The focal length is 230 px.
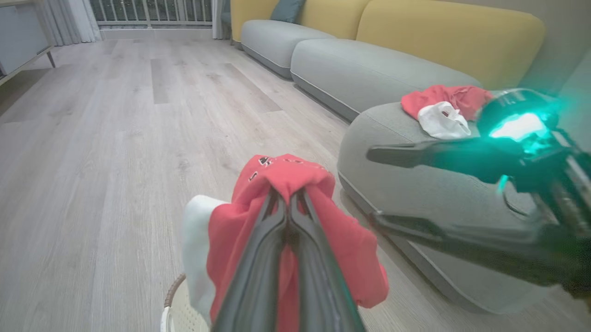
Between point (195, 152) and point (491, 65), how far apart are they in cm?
167.3

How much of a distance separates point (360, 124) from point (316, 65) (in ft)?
3.411

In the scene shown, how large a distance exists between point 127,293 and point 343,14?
243.2cm

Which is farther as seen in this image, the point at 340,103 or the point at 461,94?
the point at 340,103

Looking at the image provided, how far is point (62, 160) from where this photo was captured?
90.7cm

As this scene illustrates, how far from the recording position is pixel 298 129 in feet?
4.254

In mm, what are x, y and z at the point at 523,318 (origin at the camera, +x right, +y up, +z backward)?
(602, -418, -538)

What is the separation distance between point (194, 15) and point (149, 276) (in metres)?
4.352

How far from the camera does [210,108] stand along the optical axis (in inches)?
56.71

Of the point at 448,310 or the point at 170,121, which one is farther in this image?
the point at 170,121

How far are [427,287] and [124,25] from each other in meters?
4.528

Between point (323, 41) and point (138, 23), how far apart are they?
3274 mm

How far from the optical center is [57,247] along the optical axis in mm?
605

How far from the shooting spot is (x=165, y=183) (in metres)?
0.852

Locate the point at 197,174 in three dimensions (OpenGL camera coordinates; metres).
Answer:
(-0.386, -0.065, -0.911)

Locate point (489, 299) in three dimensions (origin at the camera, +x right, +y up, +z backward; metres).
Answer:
(0.412, -0.298, -0.447)

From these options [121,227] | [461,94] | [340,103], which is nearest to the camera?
[461,94]

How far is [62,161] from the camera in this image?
2.962 ft

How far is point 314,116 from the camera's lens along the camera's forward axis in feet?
4.763

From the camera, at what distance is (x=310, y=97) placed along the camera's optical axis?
1.735 m

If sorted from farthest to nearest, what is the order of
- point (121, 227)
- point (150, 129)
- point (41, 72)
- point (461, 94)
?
point (41, 72)
point (150, 129)
point (121, 227)
point (461, 94)

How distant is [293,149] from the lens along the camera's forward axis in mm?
1113

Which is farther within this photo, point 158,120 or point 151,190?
point 158,120
